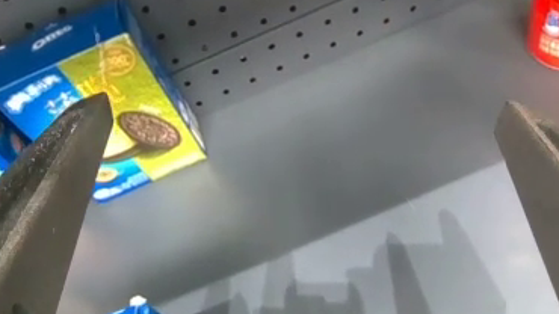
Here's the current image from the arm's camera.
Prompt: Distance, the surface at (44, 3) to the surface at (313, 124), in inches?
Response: 8.6 in

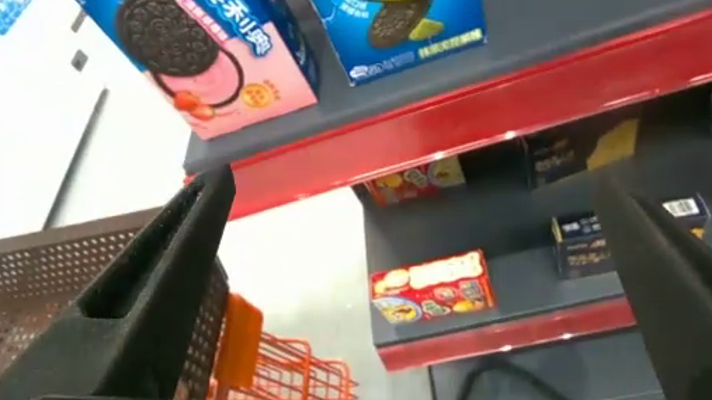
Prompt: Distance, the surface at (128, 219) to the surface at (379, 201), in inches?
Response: 18.7 in

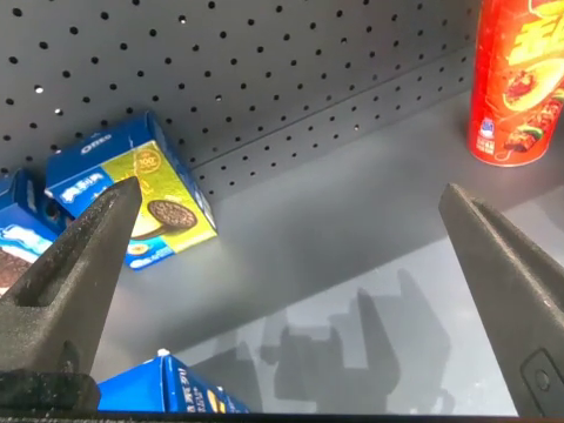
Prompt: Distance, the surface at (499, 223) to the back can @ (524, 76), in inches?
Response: 10.3 in

